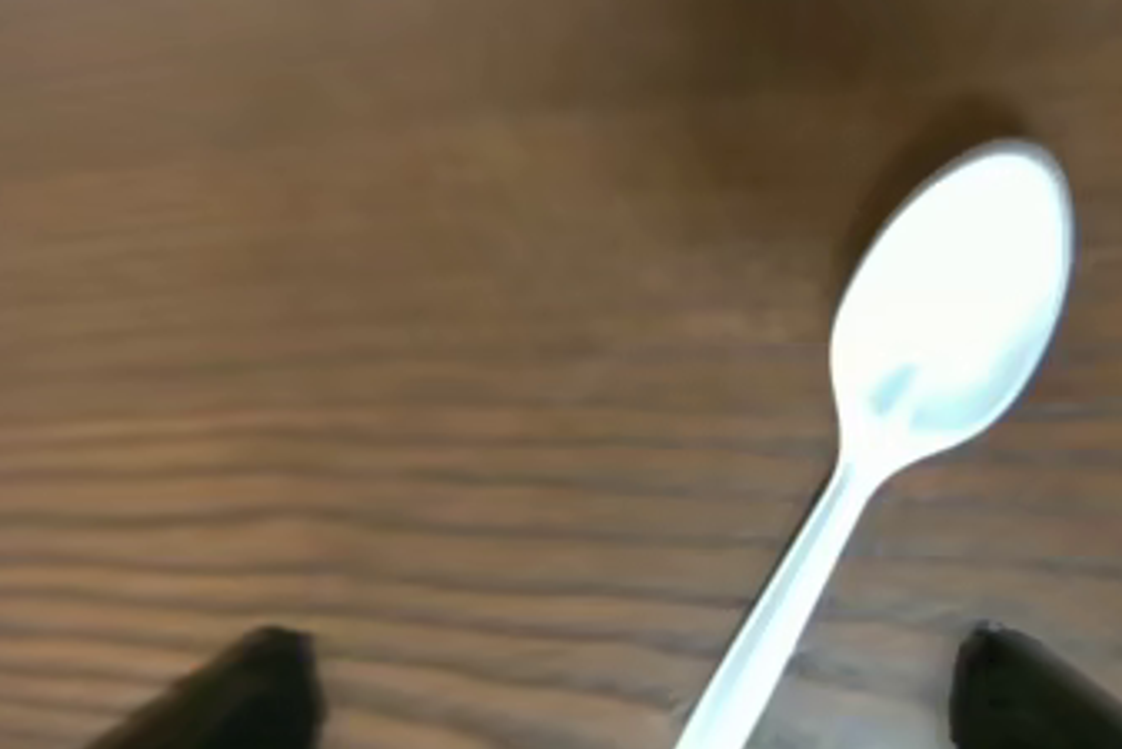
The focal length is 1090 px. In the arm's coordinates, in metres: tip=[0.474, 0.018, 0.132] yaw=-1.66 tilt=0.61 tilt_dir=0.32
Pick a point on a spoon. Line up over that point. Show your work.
Spoon: pixel (960, 281)
Where the gripper would land: (790, 529)
Offset right in the picture ≈ 0.034 m
Offset up in the picture ≈ 0.050 m
Picture right, in the arm's axes = (cos(yaw), sin(yaw)) = (cos(-1.66), sin(-1.66)) = (-0.089, -0.996)
Picture up, in the arm's axes = (-sin(yaw), cos(yaw)) = (0.996, -0.089)
Move = offset right · picture right + offset up · picture up = 0.034 · (-0.089, -0.996) + 0.050 · (0.996, -0.089) = (0.047, -0.038) m
Goal = tip + move = (0.474, 0.018) + (0.047, -0.038) = (0.521, -0.020) m
Length of the move = √(0.047² + (-0.038)²) = 0.060 m
Lined up to begin with (within 0.02 m)? 0.060 ≥ 0.02, so no
